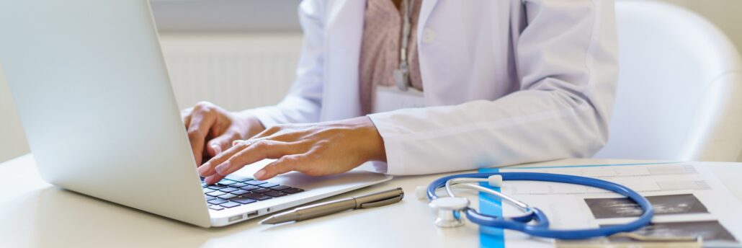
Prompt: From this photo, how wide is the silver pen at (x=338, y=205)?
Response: 0.4 in

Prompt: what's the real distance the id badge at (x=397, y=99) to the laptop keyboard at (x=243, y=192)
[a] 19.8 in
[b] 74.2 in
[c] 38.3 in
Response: a

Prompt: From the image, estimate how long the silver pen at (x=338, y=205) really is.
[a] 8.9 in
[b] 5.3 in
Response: b

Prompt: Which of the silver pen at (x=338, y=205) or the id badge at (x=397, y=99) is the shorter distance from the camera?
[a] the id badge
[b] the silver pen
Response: b

